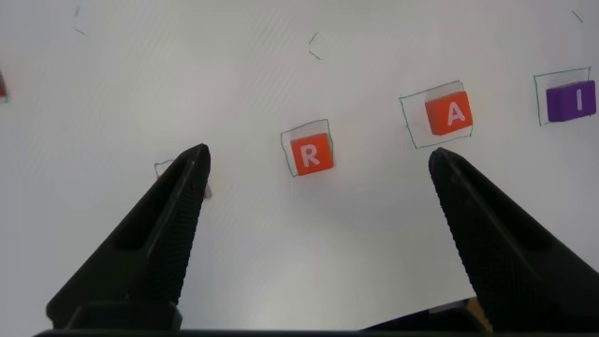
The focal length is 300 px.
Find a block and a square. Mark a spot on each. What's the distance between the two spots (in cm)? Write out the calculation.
Block: at (571, 97), depth ≈ 25.4 cm
Square: at (413, 102), depth ≈ 25.9 cm
Gap in the image plane ≈ 13.3 cm
Depth gap = 25.9 - 25.4 = 0.5 cm
Total distance = sqrt(gap in the image plane^2 + depth gap^2) = sqrt(13.3^2 + 0.5^2) = 13.3 cm
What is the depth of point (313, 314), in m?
0.28
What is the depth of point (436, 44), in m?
0.25
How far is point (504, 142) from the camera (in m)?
0.27
